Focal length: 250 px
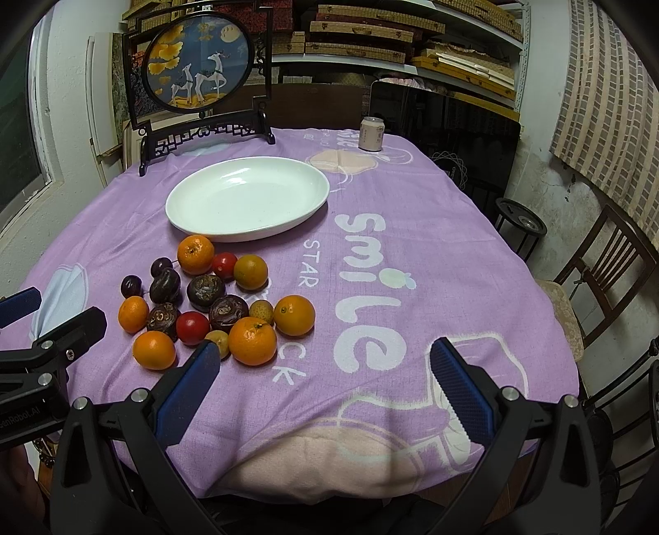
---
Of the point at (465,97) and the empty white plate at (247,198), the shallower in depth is the empty white plate at (247,198).
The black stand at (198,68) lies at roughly 44 cm from the camera.
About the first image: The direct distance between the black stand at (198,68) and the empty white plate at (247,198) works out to 46 cm.
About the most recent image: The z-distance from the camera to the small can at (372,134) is 59 cm.
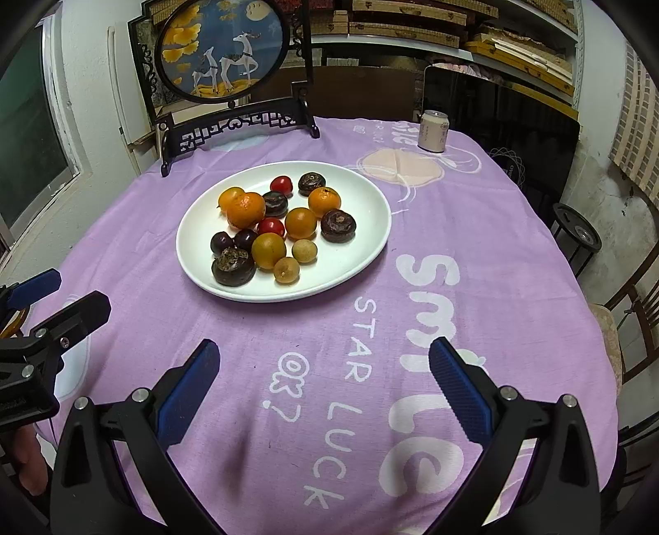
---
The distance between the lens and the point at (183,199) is 38 cm.
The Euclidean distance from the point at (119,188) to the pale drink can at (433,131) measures 155 cm.
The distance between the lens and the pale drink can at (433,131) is 46 cm.
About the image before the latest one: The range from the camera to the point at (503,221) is 127 cm.
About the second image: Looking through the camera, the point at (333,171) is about 36 cm away.
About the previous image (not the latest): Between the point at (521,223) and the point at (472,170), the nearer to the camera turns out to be the point at (521,223).
